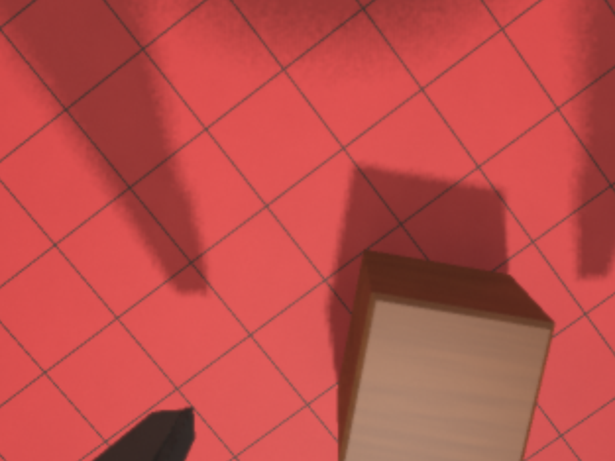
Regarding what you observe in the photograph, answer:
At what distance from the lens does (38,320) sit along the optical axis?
129 millimetres

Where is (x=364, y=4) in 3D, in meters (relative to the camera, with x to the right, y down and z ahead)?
(0.010, -0.040, 0.114)

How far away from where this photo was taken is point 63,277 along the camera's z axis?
0.416 ft

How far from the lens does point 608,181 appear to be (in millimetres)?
119

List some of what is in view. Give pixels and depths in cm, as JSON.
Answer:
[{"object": "block", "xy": [441, 373], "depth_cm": 9.8}]

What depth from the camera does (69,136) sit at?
121 mm

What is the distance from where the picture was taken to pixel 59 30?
0.117 meters

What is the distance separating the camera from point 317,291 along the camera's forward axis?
12.5 centimetres

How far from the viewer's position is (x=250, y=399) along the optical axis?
13.0 centimetres

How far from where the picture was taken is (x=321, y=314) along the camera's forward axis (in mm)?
126
